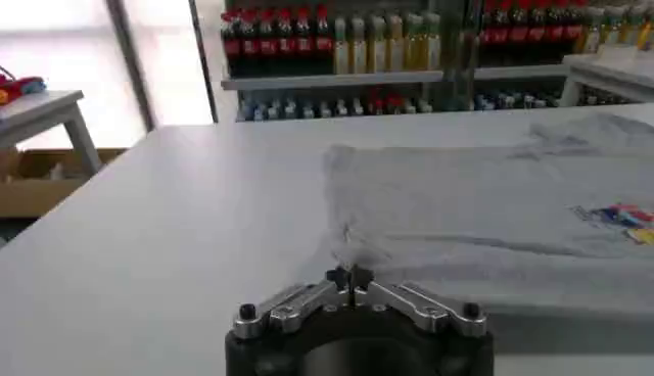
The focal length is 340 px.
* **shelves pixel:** (337, 41)
